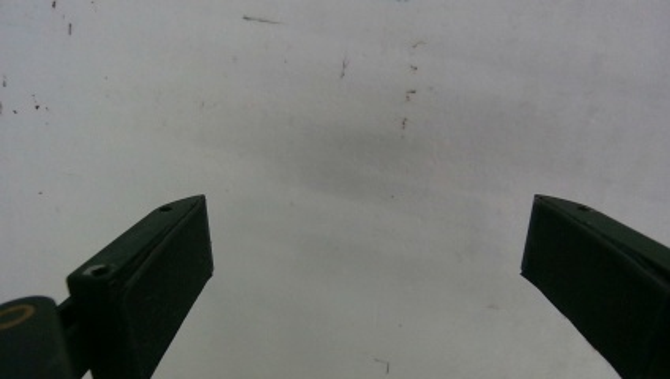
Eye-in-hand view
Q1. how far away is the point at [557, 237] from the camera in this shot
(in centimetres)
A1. 8.1 cm

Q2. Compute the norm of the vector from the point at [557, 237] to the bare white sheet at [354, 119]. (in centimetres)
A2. 8.2 cm

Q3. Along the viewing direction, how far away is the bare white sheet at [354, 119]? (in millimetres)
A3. 138 mm

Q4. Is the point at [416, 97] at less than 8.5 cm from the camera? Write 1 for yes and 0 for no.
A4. 0

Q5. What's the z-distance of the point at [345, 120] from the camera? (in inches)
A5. 5.5 in

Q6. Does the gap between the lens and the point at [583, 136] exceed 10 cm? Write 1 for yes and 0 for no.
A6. 1

